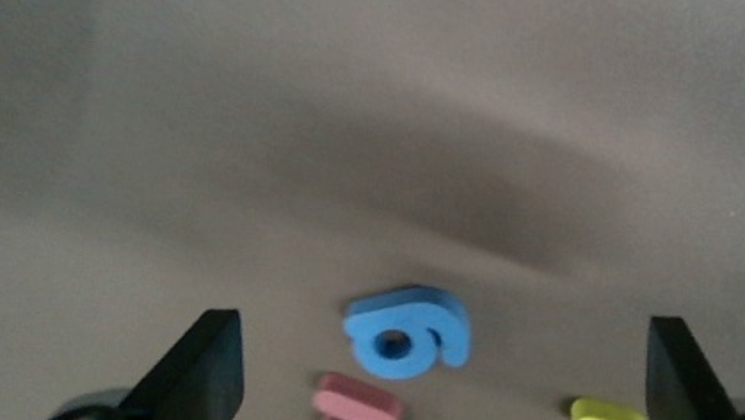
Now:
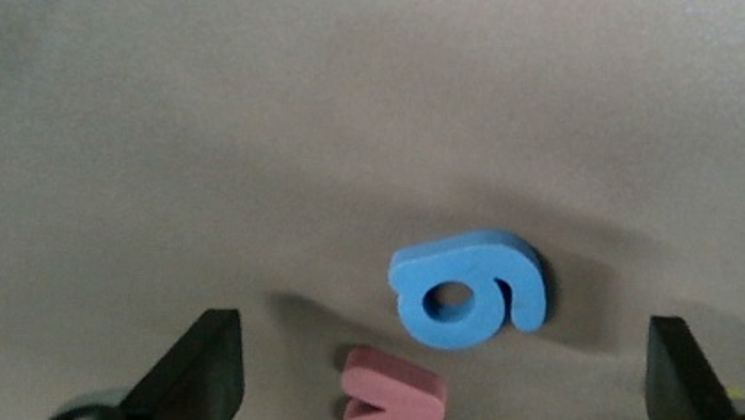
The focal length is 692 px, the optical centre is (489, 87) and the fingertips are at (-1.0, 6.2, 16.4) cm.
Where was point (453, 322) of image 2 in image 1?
[396, 359]
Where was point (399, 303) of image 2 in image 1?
[354, 345]
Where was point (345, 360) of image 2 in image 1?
[319, 383]
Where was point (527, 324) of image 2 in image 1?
[454, 362]
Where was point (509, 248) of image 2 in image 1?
[436, 305]
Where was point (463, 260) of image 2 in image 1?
[401, 314]
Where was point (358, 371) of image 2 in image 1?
[327, 393]
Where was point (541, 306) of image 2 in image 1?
[465, 348]
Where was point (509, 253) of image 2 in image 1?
[437, 309]
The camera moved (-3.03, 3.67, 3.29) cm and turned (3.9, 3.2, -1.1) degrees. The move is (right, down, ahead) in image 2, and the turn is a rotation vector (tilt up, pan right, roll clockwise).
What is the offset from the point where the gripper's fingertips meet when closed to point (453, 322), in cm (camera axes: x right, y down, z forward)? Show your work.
Same point in image 1: (396, 359)
Lens distortion: small
Without the rotation = (396, 359) rotated by (-3.9, -3.2, 1.1) degrees = (347, 416)
Shift in x = 347 - 453 = -106 px
Pixels from centre = 347 - 489 = -142 px
Depth = (focal length * move right - pixels from centre * move ahead) / shift = (692 * (-3.03) - (-142) * 3.29) / (-106) = (-2096.76 - (-467.18)) / (-106) = -1629.58 / (-106) = 15.4 cm
Right of the camera = (x - centre x) * depth / focal length = (453 - 489) * 15.4 / 692 = -0.8 cm
Down from the camera = (y - centre y) * depth / focal length = (322 - 87) * 15.4 / 692 = 5.2 cm
From the fingertips = (right, down, depth) - fingertips = (-0.8, 5.2, 15.4) - (-1.0, 6.2, 16.4) = (0.2, -1.0, -1.0) cm
Between the fingers? maybe
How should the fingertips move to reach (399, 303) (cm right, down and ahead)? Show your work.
Same point in image 1: (354, 345)
Lens distortion: small
Without the rotation = (354, 345) rotated by (-3.9, -3.2, 1.1) degrees = (303, 401)
Shift in y = 401 - 303 = 98 px
Pixels from centre = 401 - 87 = 314 px
Depth = (focal length * move down - pixels from centre * move ahead) / shift = (692 * 3.67 - 314 * 3.29) / 98 = (2539.64 - 1033.06) / 98 = 1506.58 / 98 = 15.4 cm
Right of the camera = (x - centre x) * depth / focal length = (399 - 489) * 15.4 / 692 = -2.0 cm
Down from the camera = (y - centre y) * depth / focal length = (303 - 87) * 15.4 / 692 = 4.8 cm
From the fingertips = (right, down, depth) - fingertips = (-2.0, 4.8, 15.4) - (-1.0, 6.2, 16.4) = (-1.0, -1.4, -1.0) cm
Between the fingers? maybe
